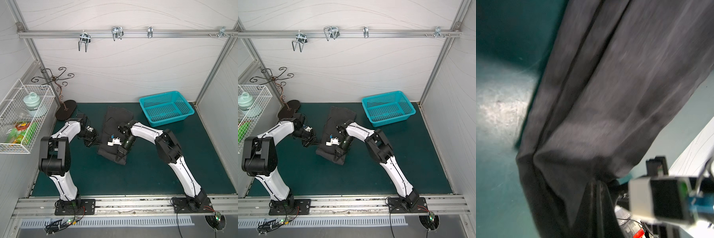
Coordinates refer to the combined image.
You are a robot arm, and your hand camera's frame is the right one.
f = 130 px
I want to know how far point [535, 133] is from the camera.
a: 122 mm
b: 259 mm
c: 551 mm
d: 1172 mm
a: 122 mm
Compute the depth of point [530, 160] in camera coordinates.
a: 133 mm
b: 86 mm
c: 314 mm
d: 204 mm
a: 133 mm
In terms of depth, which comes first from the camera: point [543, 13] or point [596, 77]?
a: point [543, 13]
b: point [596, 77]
a: point [543, 13]
